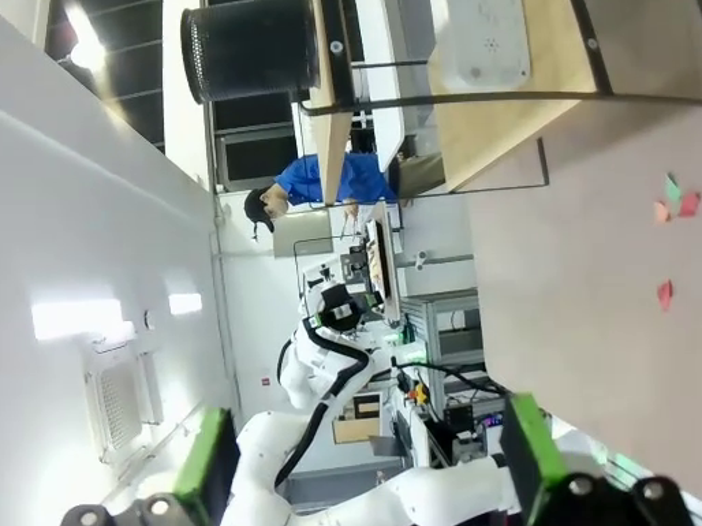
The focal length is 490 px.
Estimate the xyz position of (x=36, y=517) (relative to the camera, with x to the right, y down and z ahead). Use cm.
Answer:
(-137.0, 109.9, 162.5)

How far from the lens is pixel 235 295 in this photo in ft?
17.771

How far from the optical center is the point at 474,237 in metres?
1.076

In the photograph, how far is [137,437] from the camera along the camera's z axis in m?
2.856

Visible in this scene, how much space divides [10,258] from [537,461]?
2358 mm

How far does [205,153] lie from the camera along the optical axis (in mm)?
4935

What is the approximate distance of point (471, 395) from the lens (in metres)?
2.492

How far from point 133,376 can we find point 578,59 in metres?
3.244

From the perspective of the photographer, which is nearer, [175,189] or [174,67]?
[175,189]

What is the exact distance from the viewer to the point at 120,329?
2.916 m

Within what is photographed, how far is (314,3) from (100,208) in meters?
3.020

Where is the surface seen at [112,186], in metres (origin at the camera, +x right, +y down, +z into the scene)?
(-1.613, -0.527, 3.046)

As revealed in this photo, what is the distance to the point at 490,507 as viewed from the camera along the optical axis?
83.2 centimetres

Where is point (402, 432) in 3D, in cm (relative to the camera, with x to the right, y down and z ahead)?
(31.4, 102.9, 286.3)

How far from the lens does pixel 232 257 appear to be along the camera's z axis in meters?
5.419

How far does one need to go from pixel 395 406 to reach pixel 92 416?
1826 mm

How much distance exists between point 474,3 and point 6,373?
2.165 metres

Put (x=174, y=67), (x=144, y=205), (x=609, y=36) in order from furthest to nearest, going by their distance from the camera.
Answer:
(x=174, y=67)
(x=144, y=205)
(x=609, y=36)

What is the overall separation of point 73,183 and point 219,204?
2.941 metres

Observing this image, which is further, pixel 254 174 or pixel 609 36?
pixel 254 174

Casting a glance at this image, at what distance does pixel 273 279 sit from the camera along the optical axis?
5.451 meters

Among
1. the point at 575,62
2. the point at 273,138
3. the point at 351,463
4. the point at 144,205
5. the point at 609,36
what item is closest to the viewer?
the point at 575,62

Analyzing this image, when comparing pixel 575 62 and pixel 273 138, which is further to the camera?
pixel 273 138
